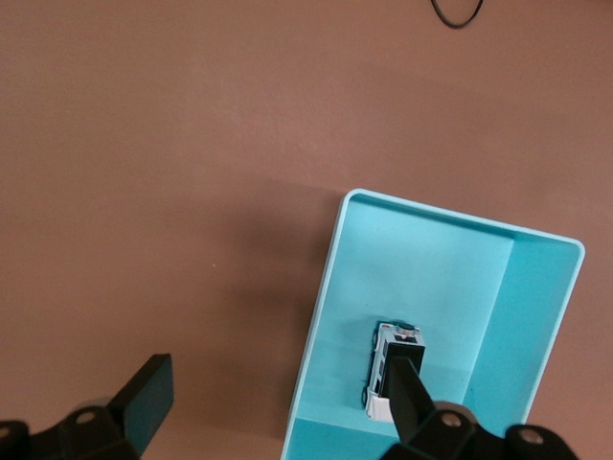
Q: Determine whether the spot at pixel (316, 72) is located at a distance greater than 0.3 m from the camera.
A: Yes.
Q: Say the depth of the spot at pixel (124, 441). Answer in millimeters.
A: About 95 mm.
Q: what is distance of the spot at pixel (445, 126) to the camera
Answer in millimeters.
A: About 436 mm.
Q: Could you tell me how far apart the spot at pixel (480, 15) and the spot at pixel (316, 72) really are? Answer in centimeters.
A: About 19.8 cm.
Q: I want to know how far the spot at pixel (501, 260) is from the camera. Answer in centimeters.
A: About 45.6 cm.
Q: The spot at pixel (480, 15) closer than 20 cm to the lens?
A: No.
